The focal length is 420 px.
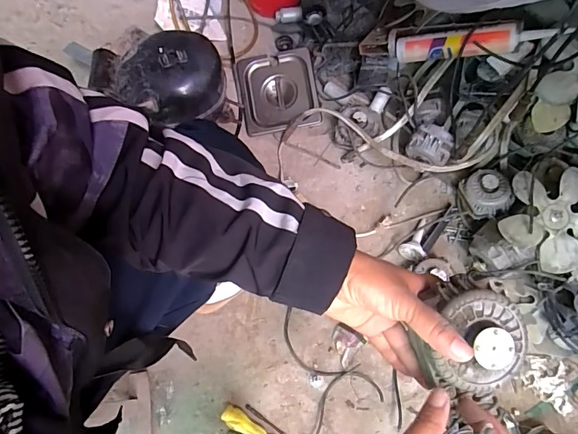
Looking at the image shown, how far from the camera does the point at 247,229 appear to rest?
322 mm

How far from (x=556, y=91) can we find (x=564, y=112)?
0.078 m

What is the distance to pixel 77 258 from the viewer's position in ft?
0.750

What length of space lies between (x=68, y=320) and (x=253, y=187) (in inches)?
6.31

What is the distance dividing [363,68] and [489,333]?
67.4 cm

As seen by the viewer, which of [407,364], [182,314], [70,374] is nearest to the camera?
[70,374]

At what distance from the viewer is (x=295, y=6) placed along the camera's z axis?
919 millimetres

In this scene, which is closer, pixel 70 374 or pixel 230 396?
pixel 70 374

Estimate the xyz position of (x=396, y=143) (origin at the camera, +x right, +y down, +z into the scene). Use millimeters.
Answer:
(221, -152, 868)

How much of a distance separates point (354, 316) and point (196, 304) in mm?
181

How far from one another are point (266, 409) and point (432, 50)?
0.724 m

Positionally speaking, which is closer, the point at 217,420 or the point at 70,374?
the point at 70,374

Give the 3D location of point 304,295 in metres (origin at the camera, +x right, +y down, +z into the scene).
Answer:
(0.012, 0.061, 0.329)

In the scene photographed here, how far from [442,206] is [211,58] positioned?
0.514 meters

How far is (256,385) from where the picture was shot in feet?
2.477

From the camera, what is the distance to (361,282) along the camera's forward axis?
0.320m

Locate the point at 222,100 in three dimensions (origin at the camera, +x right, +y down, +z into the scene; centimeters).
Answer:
(-12.3, -21.6, 80.0)

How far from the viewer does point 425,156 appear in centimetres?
78.2

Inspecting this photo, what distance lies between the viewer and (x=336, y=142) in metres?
0.868

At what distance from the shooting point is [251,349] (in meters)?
0.773

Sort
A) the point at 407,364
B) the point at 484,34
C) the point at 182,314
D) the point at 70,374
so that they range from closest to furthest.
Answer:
the point at 70,374 → the point at 407,364 → the point at 182,314 → the point at 484,34

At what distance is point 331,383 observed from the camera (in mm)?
756

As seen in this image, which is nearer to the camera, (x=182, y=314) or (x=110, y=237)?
(x=110, y=237)
